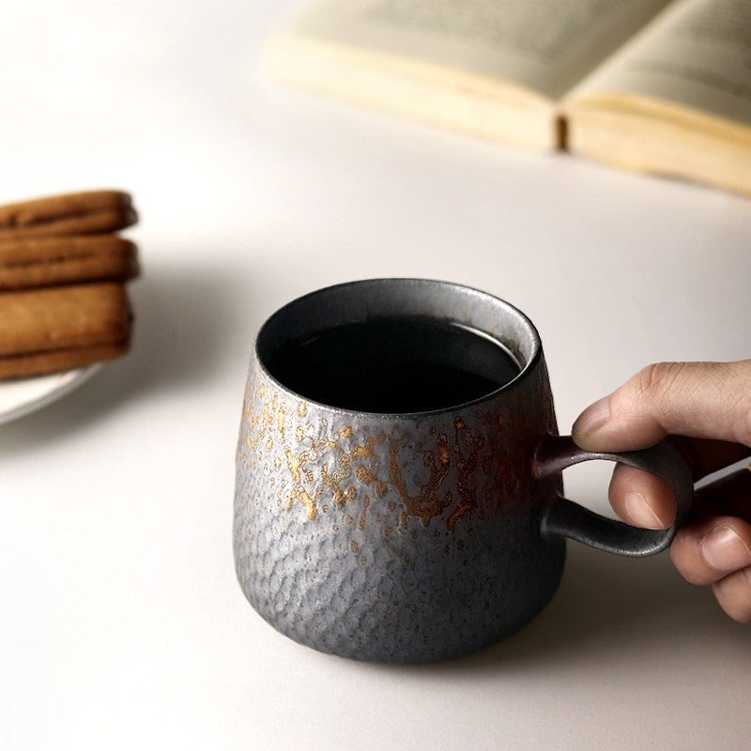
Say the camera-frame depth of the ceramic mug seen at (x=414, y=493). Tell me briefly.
Roughly 41.5 centimeters.
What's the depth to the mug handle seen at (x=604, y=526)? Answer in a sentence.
I'd say 44.7 centimeters.
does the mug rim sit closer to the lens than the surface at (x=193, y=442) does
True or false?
true
